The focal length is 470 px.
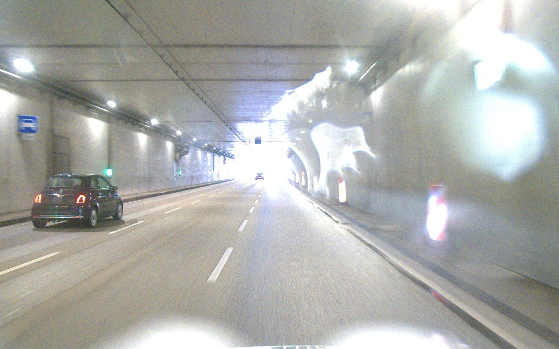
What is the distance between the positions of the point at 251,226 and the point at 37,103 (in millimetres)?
10094

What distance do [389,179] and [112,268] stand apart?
9186mm

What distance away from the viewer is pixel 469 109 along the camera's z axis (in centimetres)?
857

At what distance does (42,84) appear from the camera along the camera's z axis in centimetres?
1768

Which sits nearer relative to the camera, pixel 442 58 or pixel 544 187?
pixel 544 187

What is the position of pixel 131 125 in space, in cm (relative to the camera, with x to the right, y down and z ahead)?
(-967, -278, 2976)

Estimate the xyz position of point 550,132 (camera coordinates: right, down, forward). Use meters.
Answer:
(3.45, -0.49, 6.09)

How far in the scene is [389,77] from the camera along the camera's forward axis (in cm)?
1427

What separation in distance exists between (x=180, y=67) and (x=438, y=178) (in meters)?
10.1

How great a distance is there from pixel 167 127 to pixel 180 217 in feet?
72.5

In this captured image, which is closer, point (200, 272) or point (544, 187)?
point (544, 187)

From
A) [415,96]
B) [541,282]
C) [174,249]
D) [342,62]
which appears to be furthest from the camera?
[342,62]

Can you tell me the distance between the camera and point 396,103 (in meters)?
13.6

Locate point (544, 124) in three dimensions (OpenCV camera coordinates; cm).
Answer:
(345, -59, 623)

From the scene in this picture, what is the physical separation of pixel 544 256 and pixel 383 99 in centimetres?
960

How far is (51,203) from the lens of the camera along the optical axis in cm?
1187

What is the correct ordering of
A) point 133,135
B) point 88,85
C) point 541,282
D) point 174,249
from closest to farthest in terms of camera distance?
point 541,282 → point 174,249 → point 88,85 → point 133,135

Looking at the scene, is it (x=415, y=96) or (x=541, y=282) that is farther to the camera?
(x=415, y=96)

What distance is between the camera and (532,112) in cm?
653

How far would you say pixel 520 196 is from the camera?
6845mm

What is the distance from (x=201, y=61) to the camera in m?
15.7

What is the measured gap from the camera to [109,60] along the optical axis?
50.5 feet

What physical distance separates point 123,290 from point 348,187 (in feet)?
54.8
